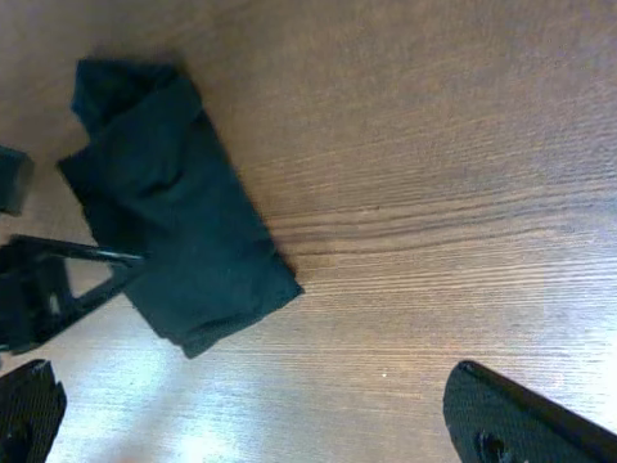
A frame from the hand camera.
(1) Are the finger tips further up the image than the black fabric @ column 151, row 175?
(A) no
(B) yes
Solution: (A) no
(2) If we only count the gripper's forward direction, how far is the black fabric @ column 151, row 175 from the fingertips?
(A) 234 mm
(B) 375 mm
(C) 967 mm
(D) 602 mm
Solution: (A) 234 mm
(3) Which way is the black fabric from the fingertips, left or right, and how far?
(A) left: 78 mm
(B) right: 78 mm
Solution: (A) left: 78 mm
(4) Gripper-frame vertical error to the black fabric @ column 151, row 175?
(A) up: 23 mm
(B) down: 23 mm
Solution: (B) down: 23 mm
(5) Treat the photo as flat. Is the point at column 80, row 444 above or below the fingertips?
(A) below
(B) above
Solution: (A) below
